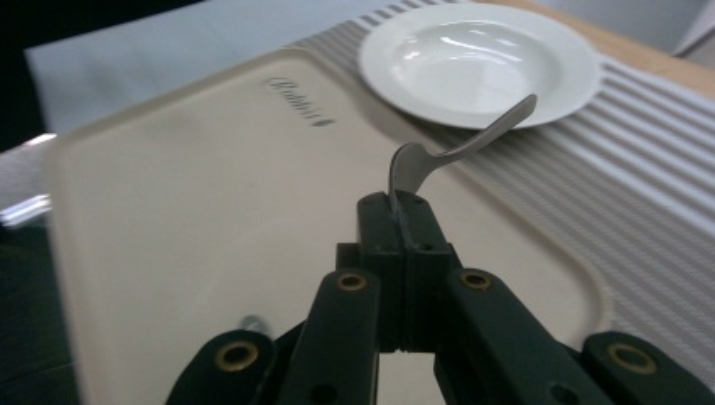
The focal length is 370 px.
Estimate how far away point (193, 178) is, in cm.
29.5
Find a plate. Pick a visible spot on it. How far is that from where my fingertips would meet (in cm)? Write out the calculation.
Where the fingertips would meet: pixel (385, 223), depth ≈ 11.2 cm
Plate: pixel (479, 58), depth ≈ 36.5 cm
Ahead = object depth - fingertip depth = 36.5 - 11.2 = 25.3 cm
Right of the fingertips ≈ 11.4 cm
Down from the fingertips ≈ -15.0 cm
Straight-line distance = sqrt(ahead^2 + right^2 + down^2) = sqrt(25.3^2 + 11.4^2 + (-15.0)^2) = 31.5 cm
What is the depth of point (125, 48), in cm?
43.8
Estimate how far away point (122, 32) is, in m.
0.461
